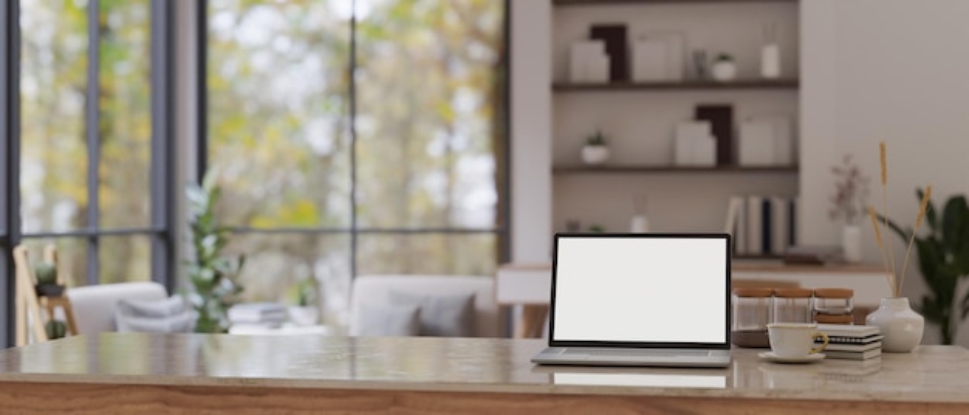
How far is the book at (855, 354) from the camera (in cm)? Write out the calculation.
Edge pixels: (825, 356), (881, 353)
Actual size ≈ 12.5 cm
Size in pixels = √((881 − 825)² + (356 − 353)²) = 56 px
Focal length ≈ 1400 px
Depth = focal length × actual size / size in pixels = 1400 × 12.5 / 56 = 312.5 cm
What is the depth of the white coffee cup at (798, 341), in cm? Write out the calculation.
Edge pixels: (769, 341), (829, 341)
Actual size ≈ 13.1 cm
Size in pixels = 829 − 769 = 60 px
Depth = focal length × actual size / size in pixels = 1400 × 13.1 / 60 = 305.7 cm
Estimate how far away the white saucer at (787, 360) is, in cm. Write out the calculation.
Edge pixels: (758, 357), (824, 358)
Actual size ≈ 14.6 cm
Size in pixels = √((824 − 758)² + (358 − 357)²) = 66 px
Depth = focal length × actual size / size in pixels = 1400 × 14.6 / 66 = 309.7 cm
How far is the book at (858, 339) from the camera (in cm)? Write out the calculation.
Edge pixels: (829, 340), (882, 339)
Actual size ≈ 11.8 cm
Size in pixels = √((882 − 829)² + (340 − 339)²) = 53 px
Depth = focal length × actual size / size in pixels = 1400 × 11.8 / 53 = 311.7 cm
